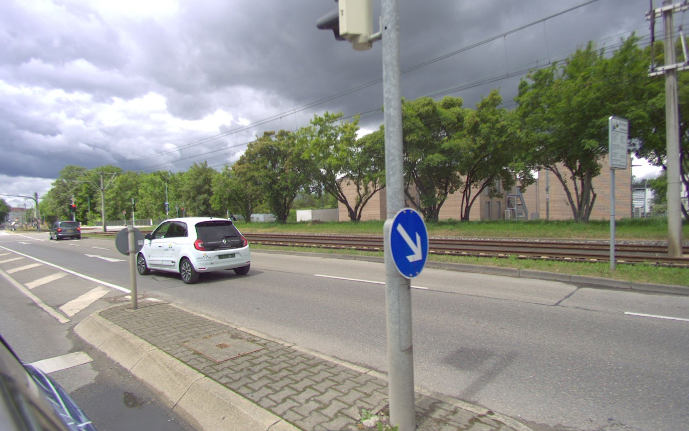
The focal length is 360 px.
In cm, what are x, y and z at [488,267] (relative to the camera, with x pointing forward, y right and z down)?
(868, 363, 124)

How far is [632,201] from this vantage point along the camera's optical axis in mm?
29269

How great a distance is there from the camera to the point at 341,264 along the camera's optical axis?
10.7 meters

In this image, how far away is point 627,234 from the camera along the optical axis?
47.7 ft

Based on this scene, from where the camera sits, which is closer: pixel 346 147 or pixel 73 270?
pixel 73 270

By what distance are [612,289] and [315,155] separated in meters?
23.7

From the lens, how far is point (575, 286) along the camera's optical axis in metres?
6.87

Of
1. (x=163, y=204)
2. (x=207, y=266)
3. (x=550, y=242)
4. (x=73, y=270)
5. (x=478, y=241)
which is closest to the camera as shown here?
(x=207, y=266)

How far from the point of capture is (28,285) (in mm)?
8611

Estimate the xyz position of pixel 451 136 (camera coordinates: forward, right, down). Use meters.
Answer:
(20.99, 6.60, -4.42)

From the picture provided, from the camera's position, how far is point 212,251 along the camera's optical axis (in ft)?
25.1

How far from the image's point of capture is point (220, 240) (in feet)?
25.8

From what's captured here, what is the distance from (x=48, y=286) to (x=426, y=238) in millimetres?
15824

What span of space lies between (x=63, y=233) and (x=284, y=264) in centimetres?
2912

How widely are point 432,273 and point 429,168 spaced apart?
13.9 meters

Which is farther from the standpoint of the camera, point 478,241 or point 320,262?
point 478,241

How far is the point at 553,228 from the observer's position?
17024 mm

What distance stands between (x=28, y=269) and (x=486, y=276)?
14.3 m

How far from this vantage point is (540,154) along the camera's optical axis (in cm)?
1860

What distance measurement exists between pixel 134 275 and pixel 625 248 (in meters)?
16.6

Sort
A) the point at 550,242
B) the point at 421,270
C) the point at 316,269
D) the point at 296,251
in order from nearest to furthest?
the point at 421,270
the point at 316,269
the point at 296,251
the point at 550,242

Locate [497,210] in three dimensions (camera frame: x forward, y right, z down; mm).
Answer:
(41870, 18535, -451)

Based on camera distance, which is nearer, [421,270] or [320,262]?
[421,270]
